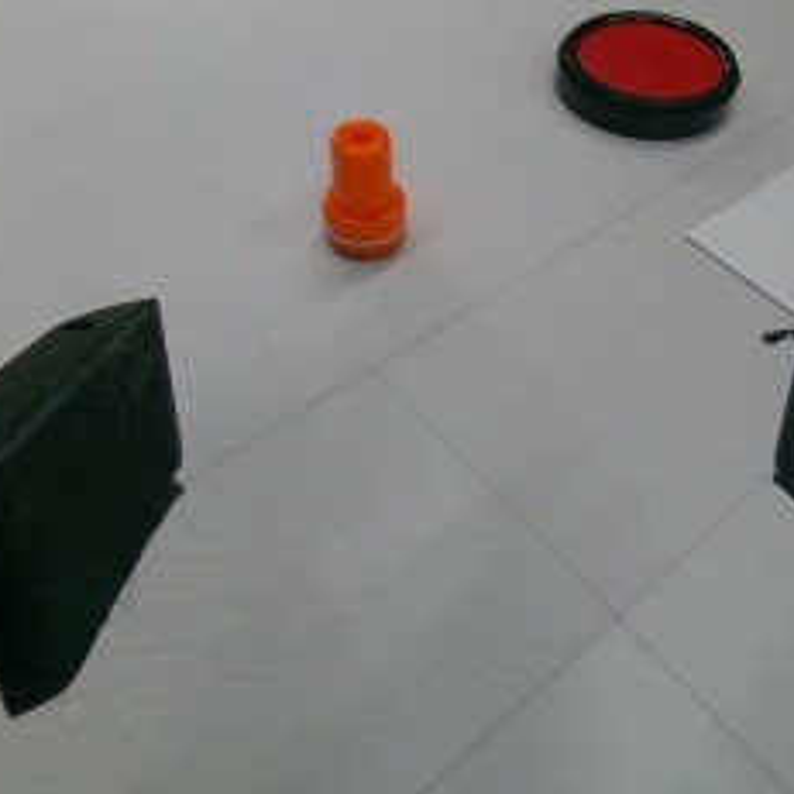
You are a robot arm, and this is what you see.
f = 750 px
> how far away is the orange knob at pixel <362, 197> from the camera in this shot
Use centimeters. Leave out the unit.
22
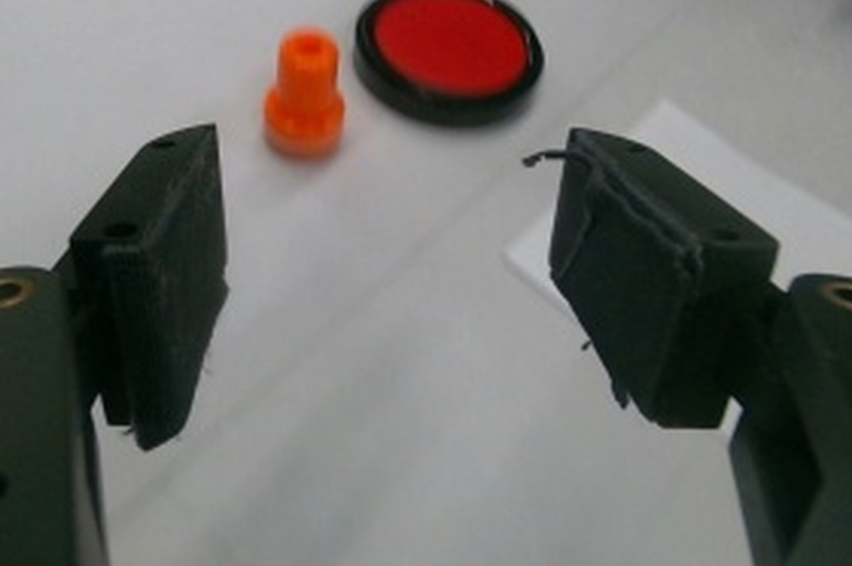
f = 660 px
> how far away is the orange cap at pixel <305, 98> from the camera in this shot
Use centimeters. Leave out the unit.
20
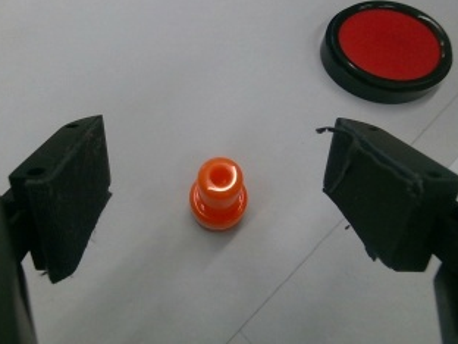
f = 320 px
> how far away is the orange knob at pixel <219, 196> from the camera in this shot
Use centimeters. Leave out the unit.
12
